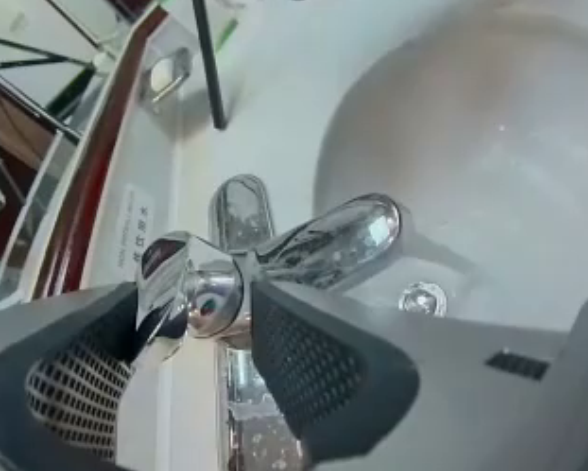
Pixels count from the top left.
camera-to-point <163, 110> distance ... 351 mm
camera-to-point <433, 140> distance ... 244 mm
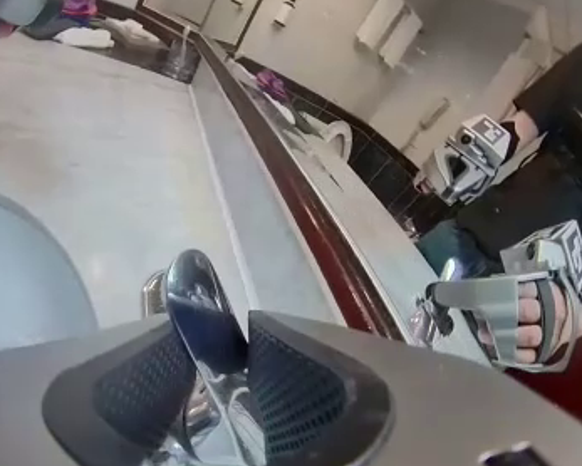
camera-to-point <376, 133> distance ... 1735 mm
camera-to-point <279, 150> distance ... 284 mm
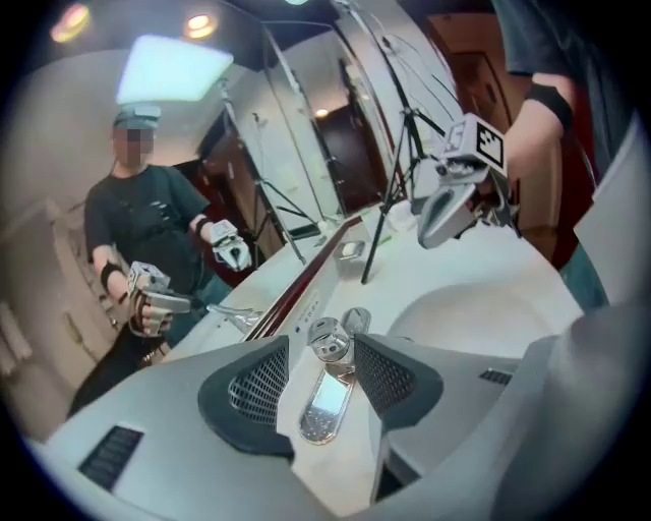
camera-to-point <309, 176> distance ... 842 mm
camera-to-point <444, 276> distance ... 328 mm
